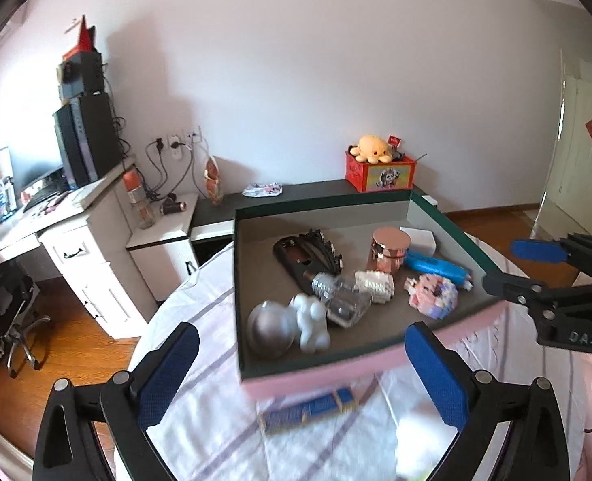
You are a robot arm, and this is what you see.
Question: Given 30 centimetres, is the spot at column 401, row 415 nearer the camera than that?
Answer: Yes.

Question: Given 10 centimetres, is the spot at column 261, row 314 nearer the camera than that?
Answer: No.

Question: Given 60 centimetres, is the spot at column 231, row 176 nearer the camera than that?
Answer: No.

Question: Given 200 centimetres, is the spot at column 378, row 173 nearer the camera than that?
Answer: Yes.

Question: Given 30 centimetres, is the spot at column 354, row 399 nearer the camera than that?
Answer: Yes.

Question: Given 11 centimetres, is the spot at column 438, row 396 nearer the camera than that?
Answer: Yes.

